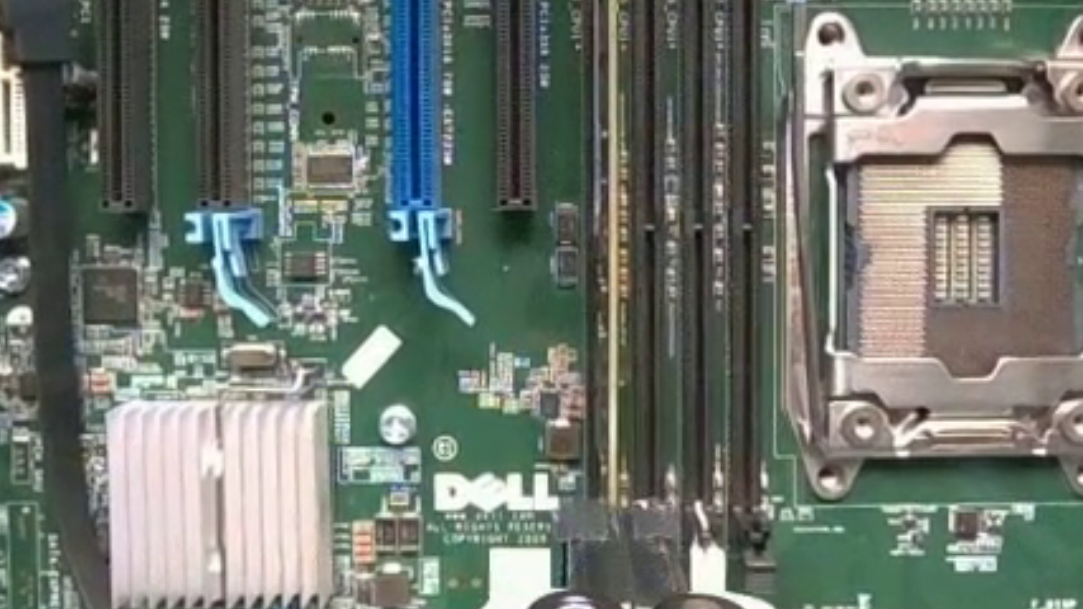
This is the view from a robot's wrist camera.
> If the image were mistakenly rotated a full 360 degrees, which side of centre would the processor socket land on, right or left?
Right.
> Reading the picture as a north-up map, is the processor socket further north than the finned silver heatsink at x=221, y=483?
Yes.
> Which half of the picture would contain the part of the motherboard at x=812, y=105, left or right, after a flip that keeps the top and bottom edges where they are?
Left.
> After a horizontal flip of the image, would the processor socket sit on the left side of the finned silver heatsink?
Yes.
> Would the finned silver heatsink have to move leftward in the picture to reach its centre?
No.
> Would the motherboard at x=812, y=105 have to move leftward in the picture to reach its centre?
Yes.
